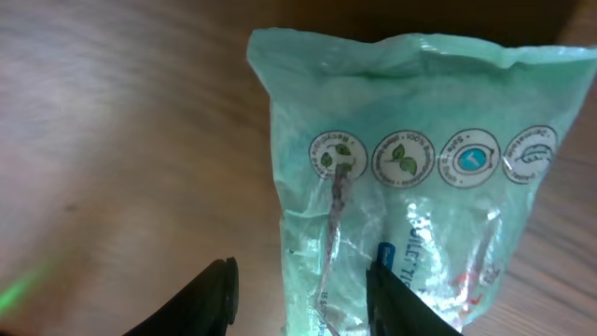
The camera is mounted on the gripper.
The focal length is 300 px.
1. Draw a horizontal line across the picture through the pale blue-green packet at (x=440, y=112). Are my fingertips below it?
Yes
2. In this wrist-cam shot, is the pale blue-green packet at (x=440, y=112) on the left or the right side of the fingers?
Right
